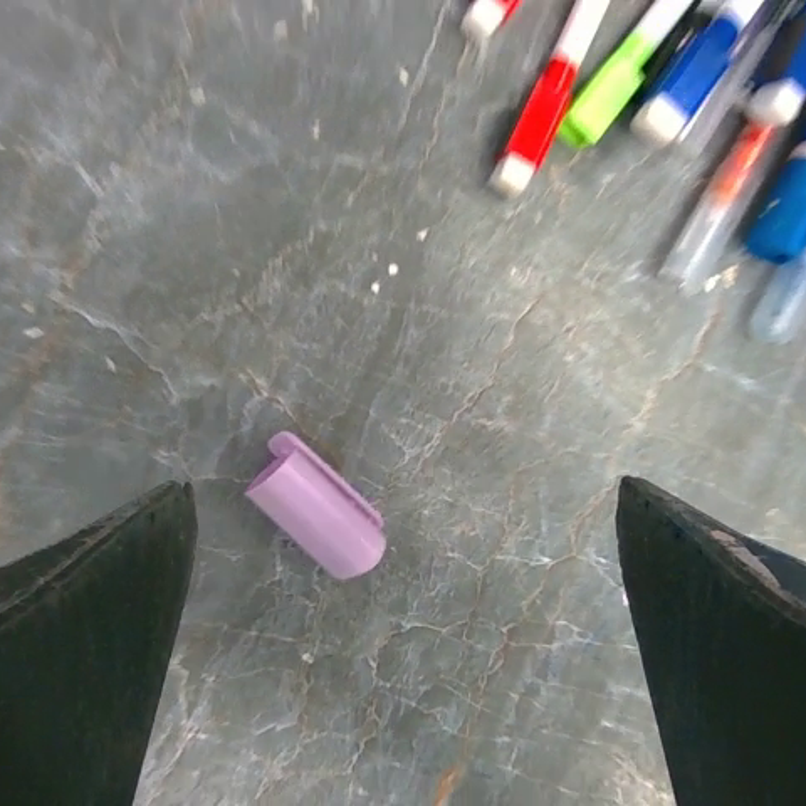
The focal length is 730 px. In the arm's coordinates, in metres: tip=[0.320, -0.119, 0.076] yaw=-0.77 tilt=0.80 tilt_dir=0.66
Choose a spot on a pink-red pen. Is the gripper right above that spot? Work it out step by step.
Pink-red pen: pixel (546, 104)
Going straight down, the gripper lands at: (372, 445)
Error right in the picture ≈ 0.050 m
Error up in the picture ≈ 0.098 m
Picture right, in the arm's axes = (cos(yaw), sin(yaw)) = (cos(-0.77), sin(-0.77)) = (0.718, -0.696)
Picture up, in the arm's axes = (-sin(yaw), cos(yaw)) = (0.696, 0.718)
Move = error right * picture right + error up * picture up = 0.050 * (0.718, -0.696) + 0.098 * (0.696, 0.718) = (0.104, 0.036) m
Goal = tip + move = (0.320, -0.119) + (0.104, 0.036) = (0.424, -0.083) m
Length of the move = sqrt(0.104^2 + 0.036^2) = 0.110 m
Lined up (within 0.02 m)? 0.110 >= 0.02, so no
